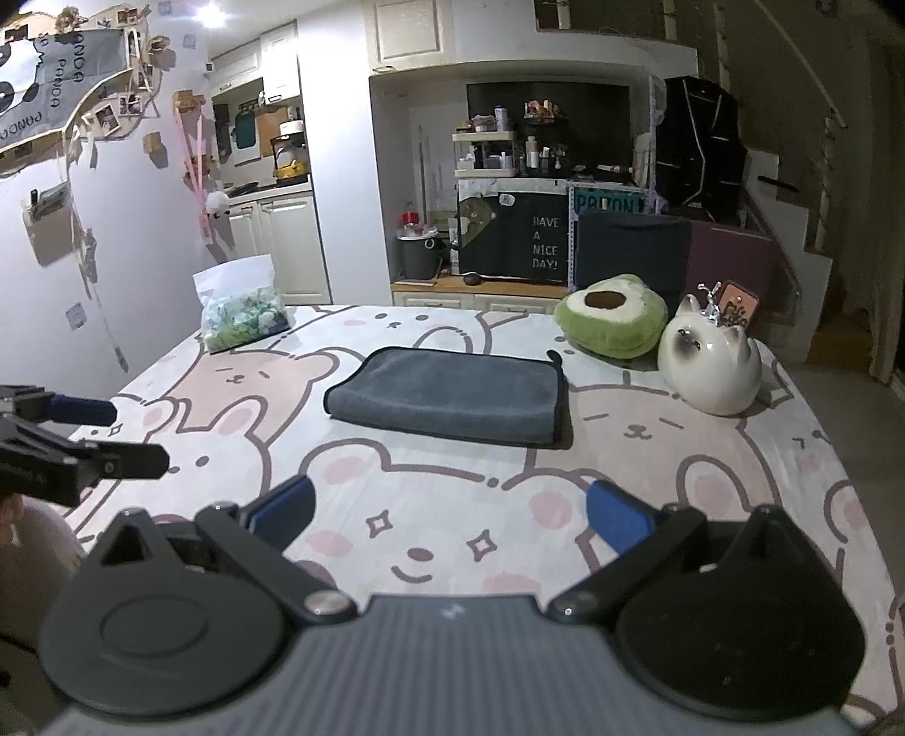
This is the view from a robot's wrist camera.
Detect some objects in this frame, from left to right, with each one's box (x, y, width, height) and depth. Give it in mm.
1. wooden cutting board: [256, 108, 32, 49]; 2435 mm
2. gray folded towel: [324, 347, 243, 99]; 533 mm
3. black trash can: [398, 230, 44, 51]; 2387 mm
4. black letter board: [459, 192, 110, 93]; 2185 mm
5. green avocado plush: [553, 275, 115, 85]; 572 mm
6. white ceramic cat: [658, 294, 103, 122]; 466 mm

